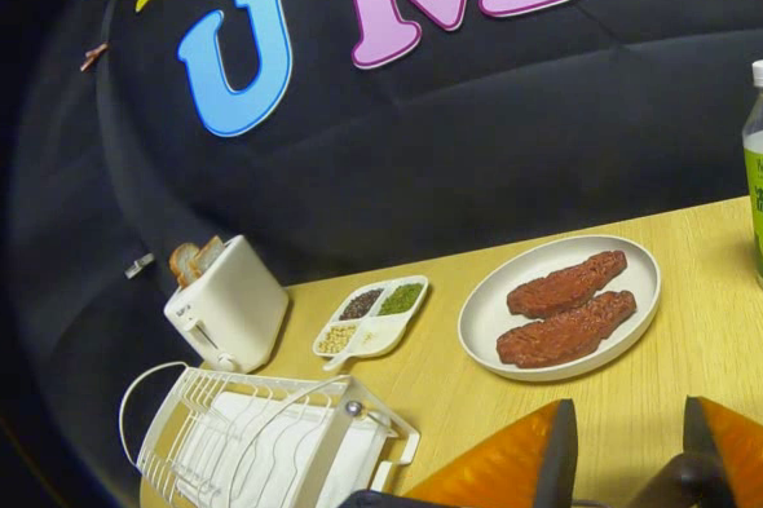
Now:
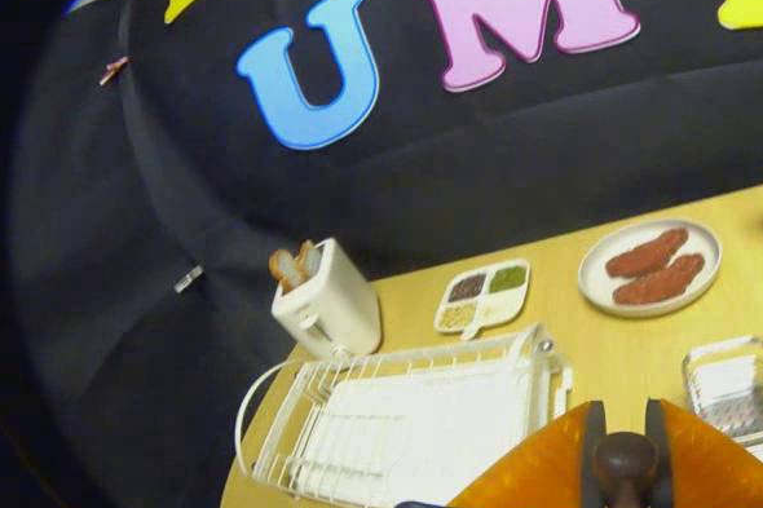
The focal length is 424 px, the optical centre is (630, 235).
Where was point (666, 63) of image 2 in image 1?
[626, 31]
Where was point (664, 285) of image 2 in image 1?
[567, 335]
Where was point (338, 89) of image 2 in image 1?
[255, 71]
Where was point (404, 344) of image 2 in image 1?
[287, 366]
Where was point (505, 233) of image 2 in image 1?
[425, 241]
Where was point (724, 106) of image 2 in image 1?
[706, 86]
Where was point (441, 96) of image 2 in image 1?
[353, 75]
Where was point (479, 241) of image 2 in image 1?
[396, 248]
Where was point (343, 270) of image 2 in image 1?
[239, 272]
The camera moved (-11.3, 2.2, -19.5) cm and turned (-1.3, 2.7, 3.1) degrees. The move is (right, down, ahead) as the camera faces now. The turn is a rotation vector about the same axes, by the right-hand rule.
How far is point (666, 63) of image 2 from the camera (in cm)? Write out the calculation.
Same point in image 1: (626, 31)
Lens distortion: too large to triangulate
Depth ≈ 69.8 cm
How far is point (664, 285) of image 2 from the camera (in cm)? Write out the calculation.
Same point in image 1: (567, 335)
Lens distortion: too large to triangulate
Depth ≈ 54.1 cm
